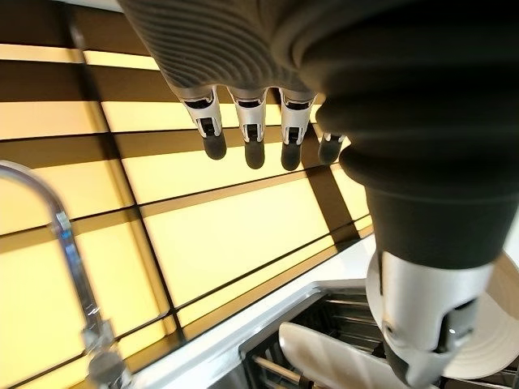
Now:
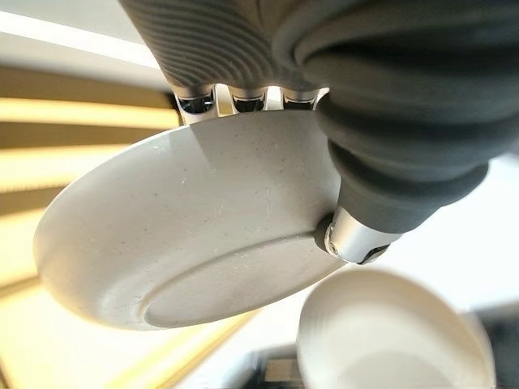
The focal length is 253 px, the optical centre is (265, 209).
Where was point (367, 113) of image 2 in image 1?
on the gripper
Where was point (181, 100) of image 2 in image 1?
on the gripper
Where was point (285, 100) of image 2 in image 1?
on the gripper
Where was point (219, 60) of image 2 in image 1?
on the gripper
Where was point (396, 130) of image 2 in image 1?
on the gripper
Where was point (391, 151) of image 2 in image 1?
on the gripper
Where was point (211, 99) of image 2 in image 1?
on the gripper
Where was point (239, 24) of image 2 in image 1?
on the gripper
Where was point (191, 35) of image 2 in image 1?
on the gripper
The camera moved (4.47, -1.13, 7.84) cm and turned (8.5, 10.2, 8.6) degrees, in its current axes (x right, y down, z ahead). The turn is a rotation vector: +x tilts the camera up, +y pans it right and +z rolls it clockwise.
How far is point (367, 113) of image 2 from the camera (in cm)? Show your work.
Match in image 1: it moves with the camera, so can't triangulate
Estimated depth ≈ 5.6 cm
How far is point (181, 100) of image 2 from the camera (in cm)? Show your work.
Match in image 1: it moves with the camera, so can't triangulate
Estimated depth ≈ 11.3 cm
